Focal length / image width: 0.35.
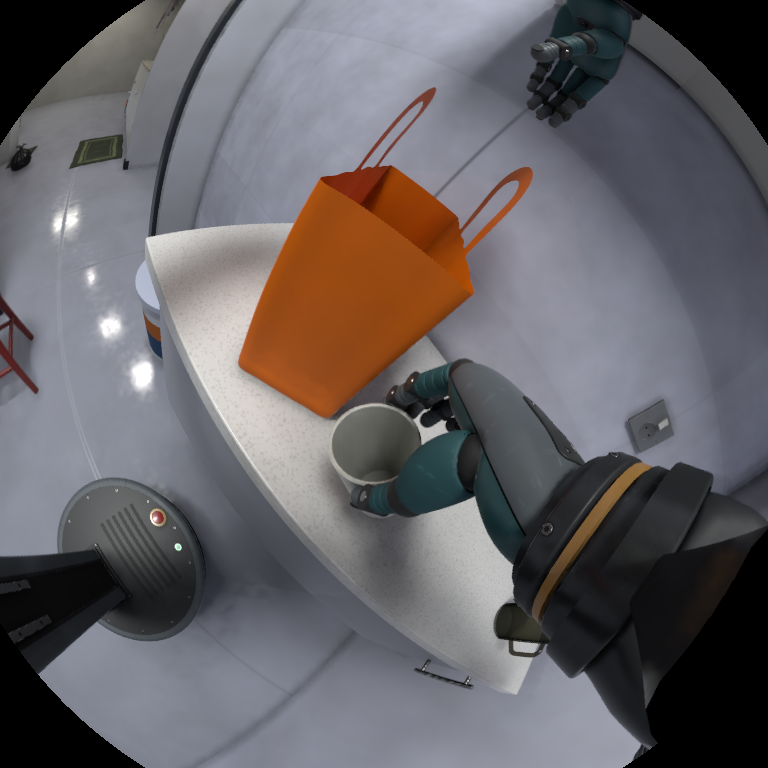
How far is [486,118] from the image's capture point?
0.958ft

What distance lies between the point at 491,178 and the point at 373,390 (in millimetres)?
415

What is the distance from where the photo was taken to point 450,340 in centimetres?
52.6

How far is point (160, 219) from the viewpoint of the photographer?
2.531 ft

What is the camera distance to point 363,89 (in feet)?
1.17

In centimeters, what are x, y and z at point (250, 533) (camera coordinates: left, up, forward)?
(45.7, -51.2, 75.9)

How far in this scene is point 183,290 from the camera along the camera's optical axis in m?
0.27

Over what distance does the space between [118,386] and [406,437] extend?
3.569 ft

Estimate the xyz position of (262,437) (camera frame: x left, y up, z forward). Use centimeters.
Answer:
(12.5, -5.5, 25.8)

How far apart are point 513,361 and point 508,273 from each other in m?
0.16

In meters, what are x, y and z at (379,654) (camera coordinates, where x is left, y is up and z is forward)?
(0.015, -0.882, 0.576)

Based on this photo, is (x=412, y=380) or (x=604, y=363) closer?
(x=412, y=380)

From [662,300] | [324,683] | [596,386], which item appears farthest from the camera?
[324,683]

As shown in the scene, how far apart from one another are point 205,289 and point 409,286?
0.28 meters

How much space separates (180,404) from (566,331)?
0.84m

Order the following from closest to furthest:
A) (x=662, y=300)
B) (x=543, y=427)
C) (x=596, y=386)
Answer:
(x=543, y=427) → (x=662, y=300) → (x=596, y=386)

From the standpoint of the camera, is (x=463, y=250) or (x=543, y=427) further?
(x=463, y=250)

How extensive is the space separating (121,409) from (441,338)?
3.499ft

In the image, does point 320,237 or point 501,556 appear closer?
point 320,237

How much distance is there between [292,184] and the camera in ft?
1.88

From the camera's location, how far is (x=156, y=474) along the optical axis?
25.49 inches

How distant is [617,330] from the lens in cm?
33.2

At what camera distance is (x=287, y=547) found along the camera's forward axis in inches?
17.77
